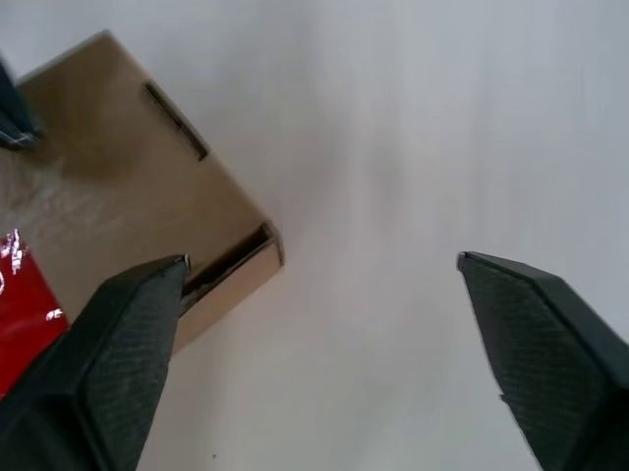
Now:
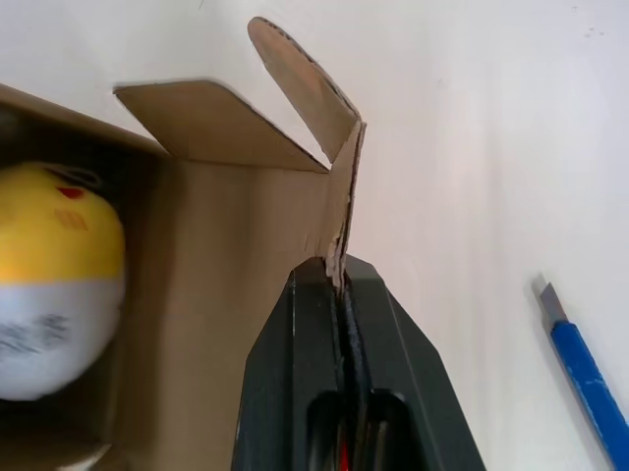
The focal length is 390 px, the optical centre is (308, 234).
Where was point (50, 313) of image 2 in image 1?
out of view
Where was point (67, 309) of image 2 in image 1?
out of view
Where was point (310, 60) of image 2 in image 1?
moved
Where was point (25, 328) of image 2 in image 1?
out of view
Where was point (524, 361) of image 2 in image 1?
out of view
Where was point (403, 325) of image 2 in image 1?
on the gripper
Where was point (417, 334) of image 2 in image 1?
on the gripper
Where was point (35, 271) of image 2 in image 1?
out of view
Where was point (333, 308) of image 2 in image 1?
on the gripper
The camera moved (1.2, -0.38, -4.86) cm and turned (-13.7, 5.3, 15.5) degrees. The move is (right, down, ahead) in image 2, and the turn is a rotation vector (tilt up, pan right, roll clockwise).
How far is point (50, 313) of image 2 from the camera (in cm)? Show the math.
In image 1: out of view, so can't triangulate
Depth by eye ~ 12.1 cm
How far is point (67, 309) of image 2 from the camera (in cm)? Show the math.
In image 1: out of view, so can't triangulate
Depth by eye ~ 12.5 cm
